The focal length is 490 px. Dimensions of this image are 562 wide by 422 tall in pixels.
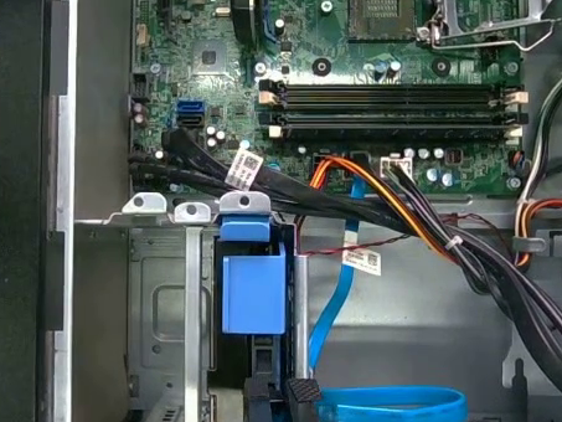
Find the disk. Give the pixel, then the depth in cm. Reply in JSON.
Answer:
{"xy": [253, 282], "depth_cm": 16.5}

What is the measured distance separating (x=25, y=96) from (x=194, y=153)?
0.354 feet

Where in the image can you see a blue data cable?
(387, 411)

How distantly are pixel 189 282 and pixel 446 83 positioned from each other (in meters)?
0.219

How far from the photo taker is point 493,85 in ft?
1.019

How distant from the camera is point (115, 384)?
27.4cm

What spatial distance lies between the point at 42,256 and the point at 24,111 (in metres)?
0.046

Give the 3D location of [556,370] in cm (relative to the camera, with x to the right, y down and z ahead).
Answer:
(11.0, 6.4, 20.4)

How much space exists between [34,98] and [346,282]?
6.73 inches

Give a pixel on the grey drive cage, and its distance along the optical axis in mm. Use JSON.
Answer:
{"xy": [161, 304], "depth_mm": 313}

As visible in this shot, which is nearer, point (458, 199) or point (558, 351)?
point (558, 351)

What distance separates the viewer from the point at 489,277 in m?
0.251

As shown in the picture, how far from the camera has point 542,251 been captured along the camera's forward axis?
11.02 inches

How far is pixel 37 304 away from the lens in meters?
0.147

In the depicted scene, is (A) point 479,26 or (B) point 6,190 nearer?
(B) point 6,190

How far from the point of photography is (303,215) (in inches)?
10.02

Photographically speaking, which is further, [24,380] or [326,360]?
[326,360]

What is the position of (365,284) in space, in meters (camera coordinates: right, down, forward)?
(0.055, 0.048, 0.327)

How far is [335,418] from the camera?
164mm

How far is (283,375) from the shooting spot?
172 mm
